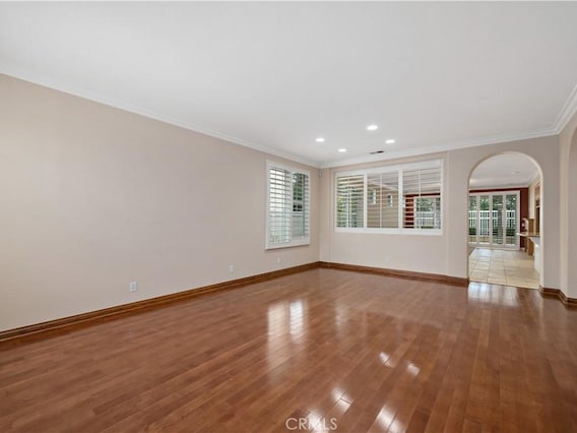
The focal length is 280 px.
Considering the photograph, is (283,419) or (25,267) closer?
(283,419)

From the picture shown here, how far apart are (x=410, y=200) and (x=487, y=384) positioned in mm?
4444

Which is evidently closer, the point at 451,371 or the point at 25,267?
the point at 451,371

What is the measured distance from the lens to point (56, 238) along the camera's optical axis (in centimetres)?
313

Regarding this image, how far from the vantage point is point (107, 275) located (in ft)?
11.5

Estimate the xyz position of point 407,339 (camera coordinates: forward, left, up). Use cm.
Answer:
(279, -120, -124)

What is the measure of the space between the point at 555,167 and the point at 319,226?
15.3ft

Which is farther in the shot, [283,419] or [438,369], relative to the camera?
[438,369]

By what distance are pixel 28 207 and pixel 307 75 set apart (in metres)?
3.20

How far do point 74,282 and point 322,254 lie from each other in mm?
5268

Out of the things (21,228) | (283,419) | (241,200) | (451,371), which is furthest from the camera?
(241,200)

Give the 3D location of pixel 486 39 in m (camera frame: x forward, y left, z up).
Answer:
(2.27, -1.61, 1.45)

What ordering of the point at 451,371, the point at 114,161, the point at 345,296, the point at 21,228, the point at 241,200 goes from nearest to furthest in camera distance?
the point at 451,371 < the point at 21,228 < the point at 114,161 < the point at 345,296 < the point at 241,200

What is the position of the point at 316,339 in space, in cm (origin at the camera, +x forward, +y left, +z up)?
(280, -28, -123)

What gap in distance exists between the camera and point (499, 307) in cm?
384

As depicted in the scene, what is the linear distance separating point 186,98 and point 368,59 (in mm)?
2212

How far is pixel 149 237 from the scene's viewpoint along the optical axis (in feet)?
12.9

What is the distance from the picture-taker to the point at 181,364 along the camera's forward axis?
2.35 meters

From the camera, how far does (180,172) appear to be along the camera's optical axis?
4314mm

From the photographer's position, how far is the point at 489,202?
12160mm

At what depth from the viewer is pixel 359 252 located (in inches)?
264

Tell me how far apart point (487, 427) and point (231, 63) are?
3.36m

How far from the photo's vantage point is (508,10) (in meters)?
1.97
